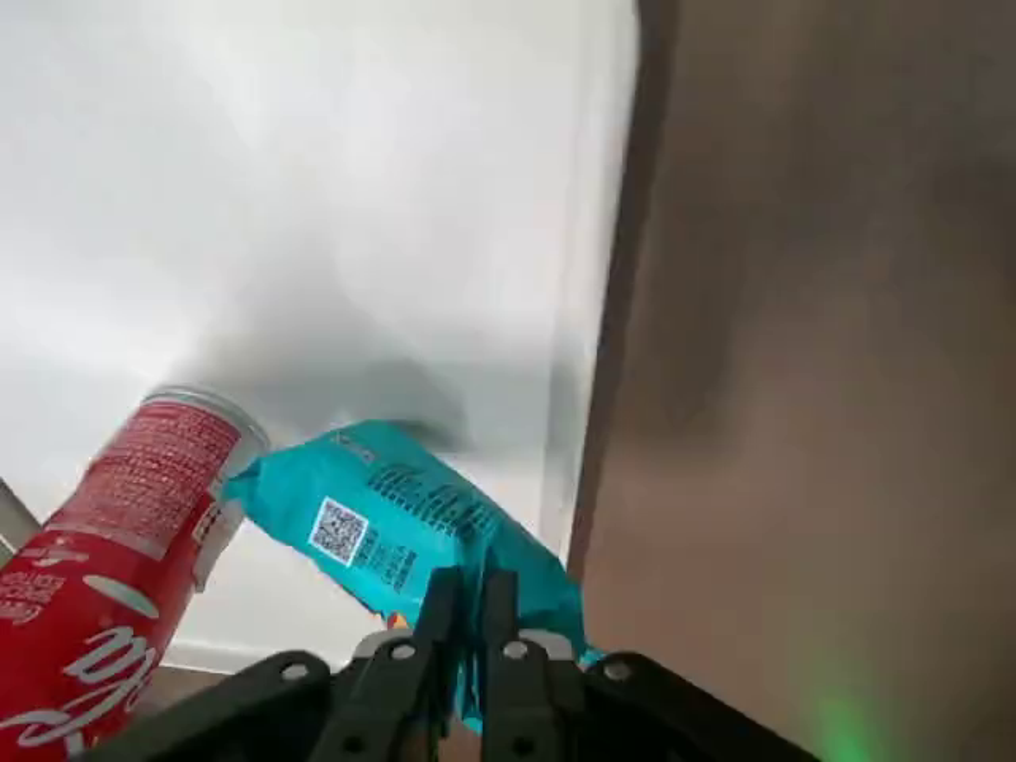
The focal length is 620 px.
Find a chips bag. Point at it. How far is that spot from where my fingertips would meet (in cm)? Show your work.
Where the fingertips would meet: at (476, 599), depth ≈ 15.6 cm
Chips bag: at (405, 515), depth ≈ 15.9 cm
Ahead = object depth - fingertip depth = 15.9 - 15.6 = 0.3 cm
Right of the fingertips ≈ -1.9 cm
Down from the fingertips ≈ -2.1 cm
Straight-line distance = √(ahead² + right² + down²) = √(0.3² + (-1.9)² + (-2.1)²) = 2.8 cm
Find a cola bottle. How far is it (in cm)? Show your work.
Pixel: (110, 542)
Edges: (31, 538), (180, 620)
Size in pixels = √((180 - 31)² + (620 - 538)²) = 170 px
Real size ≈ 4.8 cm
Distance from the camera = focal length · real size / size in pixels = 620 · 4.8 / 170 = 17.5 cm
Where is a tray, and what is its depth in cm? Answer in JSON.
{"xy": [319, 173], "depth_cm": 16.5}
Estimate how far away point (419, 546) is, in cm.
15.4
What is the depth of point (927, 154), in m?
0.144
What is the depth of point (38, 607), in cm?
16.0
